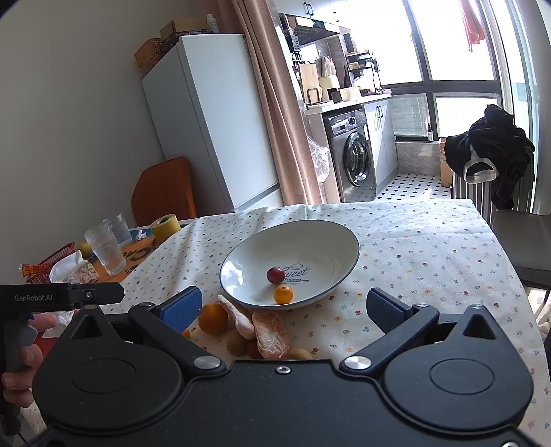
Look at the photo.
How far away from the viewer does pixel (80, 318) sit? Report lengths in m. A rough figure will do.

0.07 m

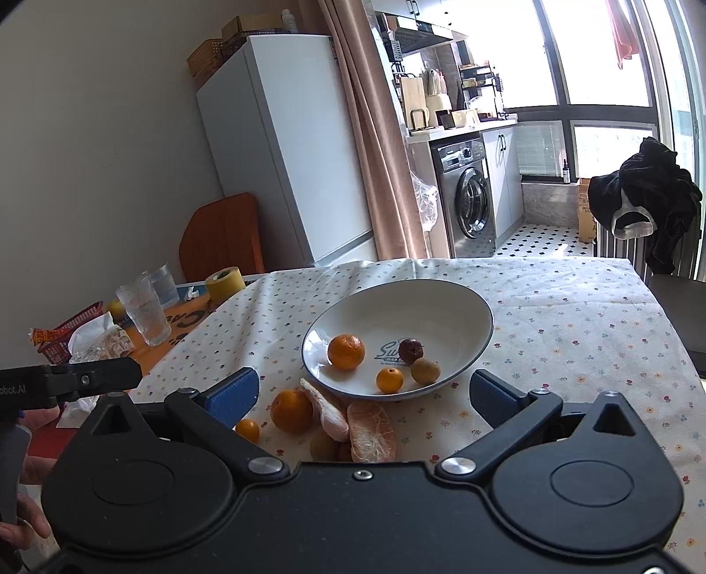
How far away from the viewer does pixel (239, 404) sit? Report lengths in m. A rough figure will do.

0.11 m

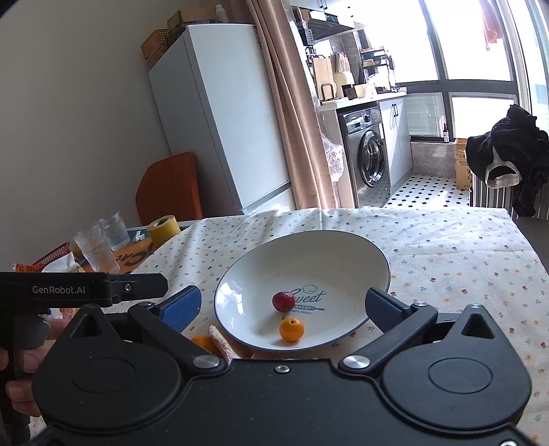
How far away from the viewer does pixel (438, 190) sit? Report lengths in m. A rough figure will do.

2.06 m

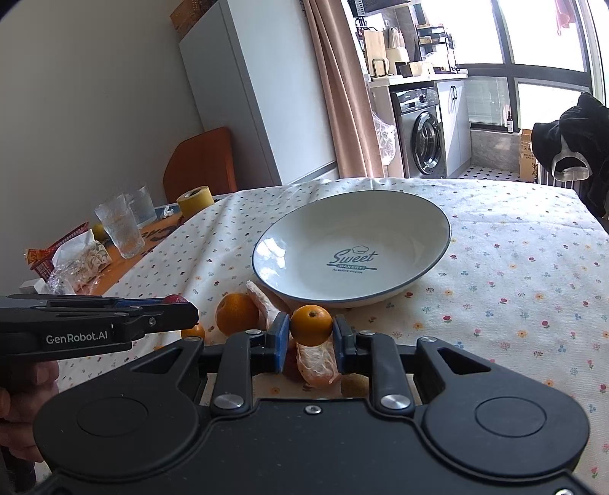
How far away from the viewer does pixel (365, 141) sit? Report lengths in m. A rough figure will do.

1.27 m

